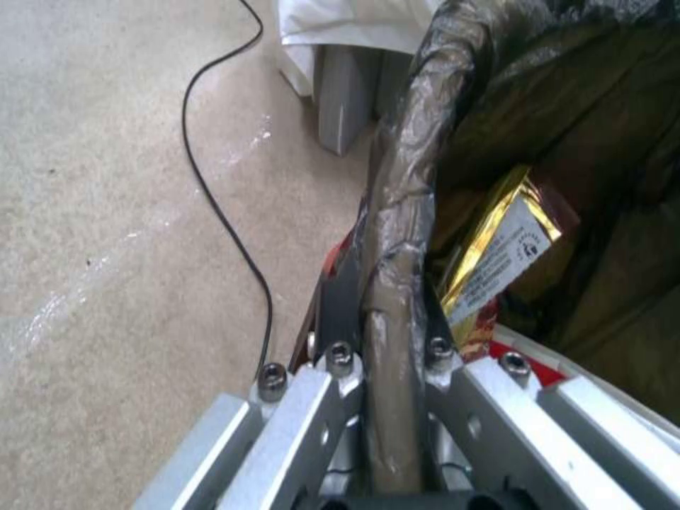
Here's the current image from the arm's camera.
Relative to the gold snack wrapper at <496, 258>, the spot at <175, 385> is further back by 17.2 centimetres.
The z-distance from the camera to the spot at <94, 163> is 53.5 centimetres.
Comparing how far the spot at <483, 195> and the spot at <23, 482> are from the camera, the farther is the spot at <23, 482>.
Looking through the camera, the spot at <47, 409> is about 35.1 centimetres away.
The distance between the lens and the spot at <479, 70> is 13.3 centimetres.
